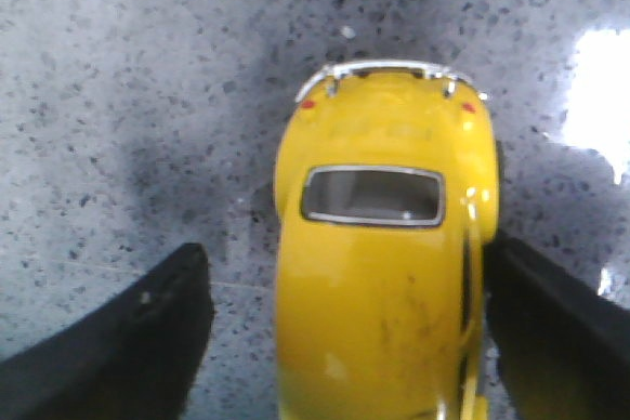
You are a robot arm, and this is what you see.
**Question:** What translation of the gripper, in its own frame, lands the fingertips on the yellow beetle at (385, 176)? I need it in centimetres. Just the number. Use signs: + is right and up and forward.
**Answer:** (0.7, 3.7, -1.6)

